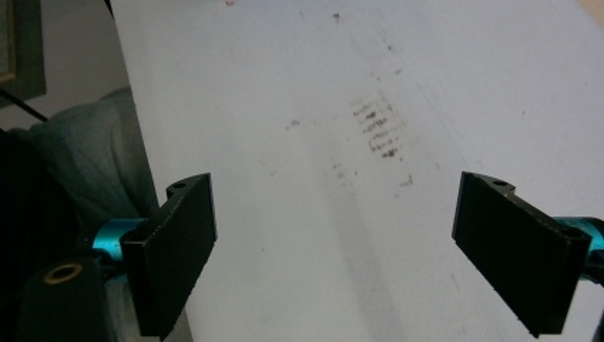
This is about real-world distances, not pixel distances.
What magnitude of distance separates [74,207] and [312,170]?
0.331 metres

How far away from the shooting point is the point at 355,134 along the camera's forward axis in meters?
0.321

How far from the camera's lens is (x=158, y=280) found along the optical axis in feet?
0.222

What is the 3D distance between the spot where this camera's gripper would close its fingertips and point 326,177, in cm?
20.0

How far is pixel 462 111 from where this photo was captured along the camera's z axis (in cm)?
31.6

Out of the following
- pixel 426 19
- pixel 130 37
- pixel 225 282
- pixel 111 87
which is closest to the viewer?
pixel 225 282

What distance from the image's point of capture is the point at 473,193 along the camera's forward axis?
0.304 ft

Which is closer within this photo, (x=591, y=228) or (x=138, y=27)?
(x=591, y=228)

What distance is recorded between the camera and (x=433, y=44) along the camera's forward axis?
341 mm

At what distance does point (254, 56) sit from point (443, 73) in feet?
0.694

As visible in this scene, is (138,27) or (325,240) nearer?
(325,240)

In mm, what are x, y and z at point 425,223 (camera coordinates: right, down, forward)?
(116, 49, 289)

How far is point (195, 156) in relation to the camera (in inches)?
13.11

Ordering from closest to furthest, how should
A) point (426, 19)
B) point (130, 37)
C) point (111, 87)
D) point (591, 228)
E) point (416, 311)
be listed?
point (591, 228) → point (416, 311) → point (426, 19) → point (130, 37) → point (111, 87)

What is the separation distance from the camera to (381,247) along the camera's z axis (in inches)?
11.30

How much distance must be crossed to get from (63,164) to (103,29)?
1.110 meters

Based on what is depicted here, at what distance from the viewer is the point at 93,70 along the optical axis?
46.72 inches

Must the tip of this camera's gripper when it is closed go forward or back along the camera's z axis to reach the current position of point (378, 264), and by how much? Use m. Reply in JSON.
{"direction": "forward", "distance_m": 0.171}

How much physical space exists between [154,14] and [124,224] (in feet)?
1.346

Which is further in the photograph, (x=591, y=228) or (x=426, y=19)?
(x=426, y=19)

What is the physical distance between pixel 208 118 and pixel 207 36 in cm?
11.2

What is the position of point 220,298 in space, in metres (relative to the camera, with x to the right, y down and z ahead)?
(-0.077, 0.120, 0.290)

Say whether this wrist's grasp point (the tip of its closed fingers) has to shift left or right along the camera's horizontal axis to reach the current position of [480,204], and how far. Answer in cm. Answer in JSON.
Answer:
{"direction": "right", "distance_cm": 4.3}

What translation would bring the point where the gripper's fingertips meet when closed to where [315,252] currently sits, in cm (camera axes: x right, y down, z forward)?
(0.4, 7.1, 18.0)

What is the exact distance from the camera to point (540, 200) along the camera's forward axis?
284 millimetres

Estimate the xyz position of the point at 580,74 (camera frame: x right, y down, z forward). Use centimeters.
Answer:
(28.4, -9.7, 31.3)

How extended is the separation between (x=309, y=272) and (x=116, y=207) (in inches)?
12.36
